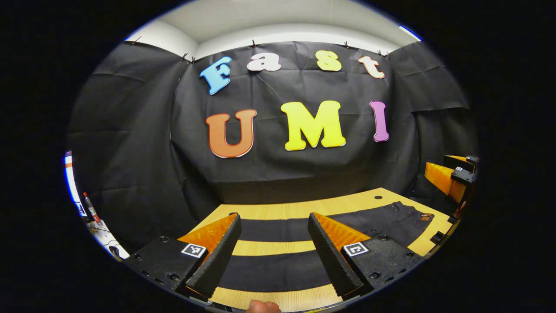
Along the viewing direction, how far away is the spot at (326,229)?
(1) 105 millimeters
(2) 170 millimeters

(1) 105 millimeters

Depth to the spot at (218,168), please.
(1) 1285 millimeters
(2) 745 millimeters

(2) 745 millimeters

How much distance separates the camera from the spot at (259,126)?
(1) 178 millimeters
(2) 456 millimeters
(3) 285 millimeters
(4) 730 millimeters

(4) 730 millimeters

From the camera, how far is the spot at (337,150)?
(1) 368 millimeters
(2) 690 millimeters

(2) 690 millimeters

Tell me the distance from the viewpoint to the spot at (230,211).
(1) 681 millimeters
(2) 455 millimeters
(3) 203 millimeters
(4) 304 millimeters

(1) 681 millimeters

